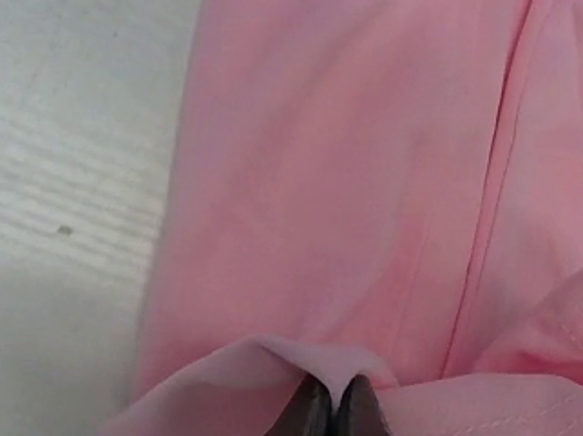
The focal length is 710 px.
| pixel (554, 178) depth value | 25.5 centimeters |
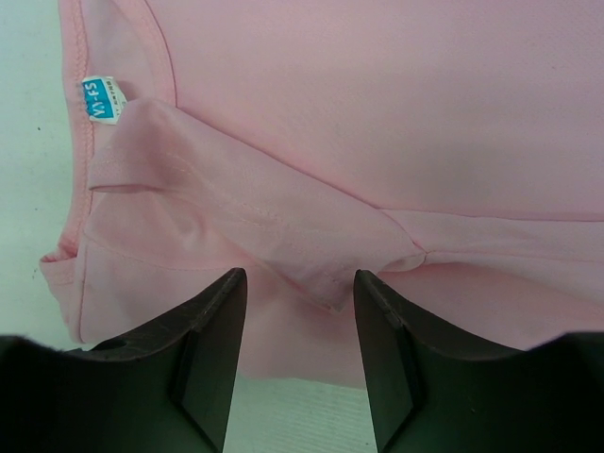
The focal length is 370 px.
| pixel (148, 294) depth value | 19.4 centimeters |
